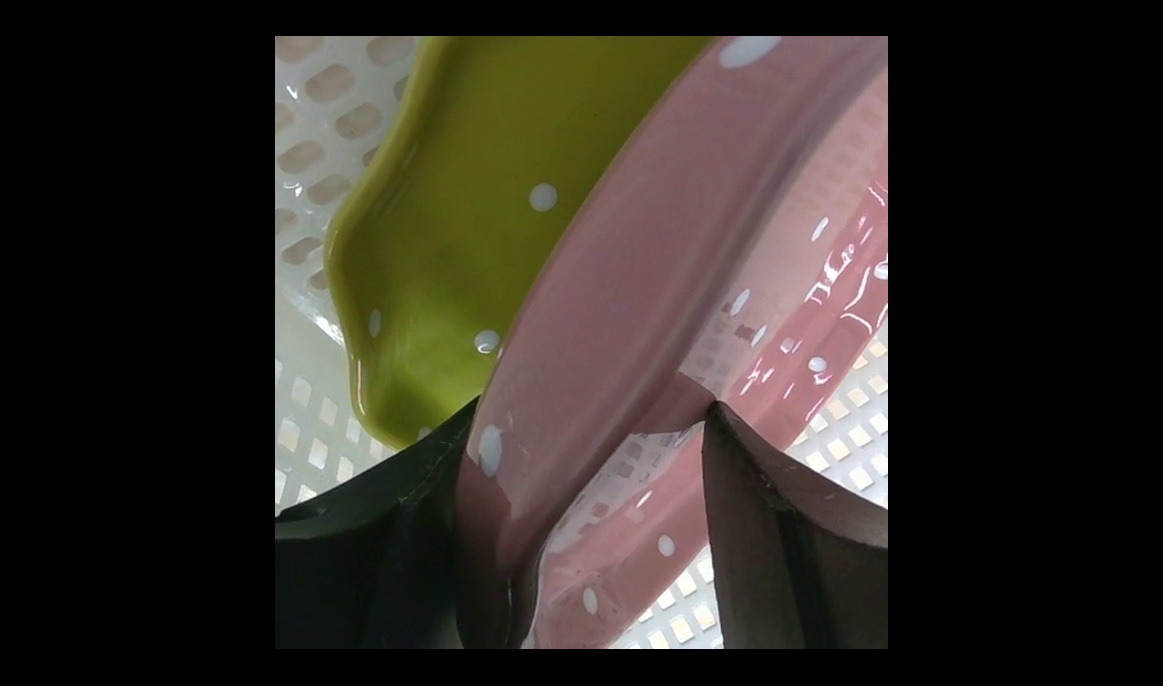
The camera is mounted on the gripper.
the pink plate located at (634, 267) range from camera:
3 inches.
